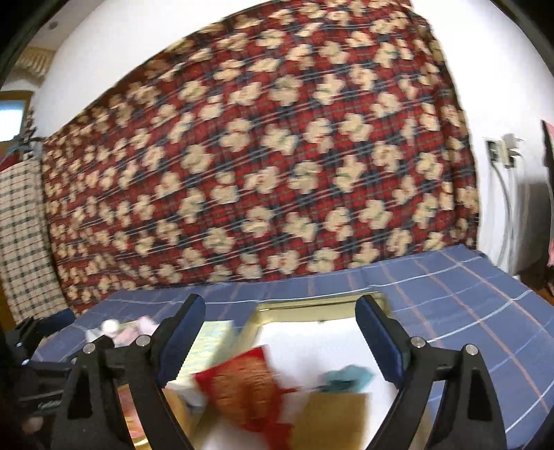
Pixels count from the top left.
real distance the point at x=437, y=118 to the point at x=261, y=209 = 532 millimetres
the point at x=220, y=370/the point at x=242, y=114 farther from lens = the point at x=242, y=114
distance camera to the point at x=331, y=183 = 465 millimetres
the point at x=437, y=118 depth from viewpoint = 378 millimetres
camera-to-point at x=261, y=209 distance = 485 millimetres
